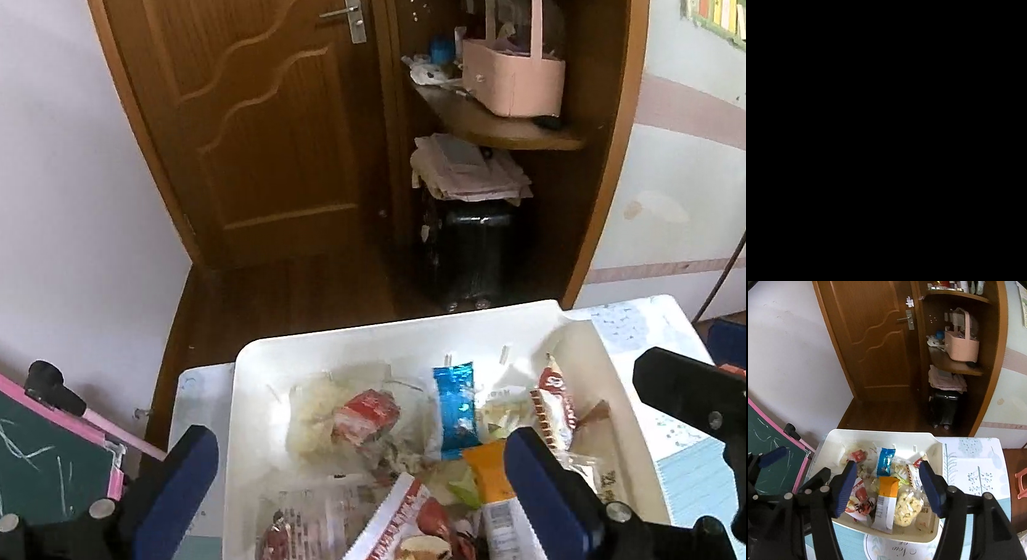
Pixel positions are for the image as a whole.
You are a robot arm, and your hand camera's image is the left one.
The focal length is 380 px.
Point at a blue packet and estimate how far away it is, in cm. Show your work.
Position in the image: (455, 409)
Edges: (453, 366), (460, 454)
Span in the image = sqrt((460 - 453)^2 + (454 - 366)^2) = 88 px
Real span: about 7.3 cm
Distance = focal length * real span / span in the image = 380 * 7.3 / 88 = 31.5 cm
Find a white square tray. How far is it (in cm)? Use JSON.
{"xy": [260, 377], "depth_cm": 33.4}
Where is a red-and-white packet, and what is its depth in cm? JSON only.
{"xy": [409, 550], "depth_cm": 21.4}
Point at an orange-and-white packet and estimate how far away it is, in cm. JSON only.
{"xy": [494, 496], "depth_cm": 23.6}
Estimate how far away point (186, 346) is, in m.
1.301
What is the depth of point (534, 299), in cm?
105.0
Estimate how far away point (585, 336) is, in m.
0.296
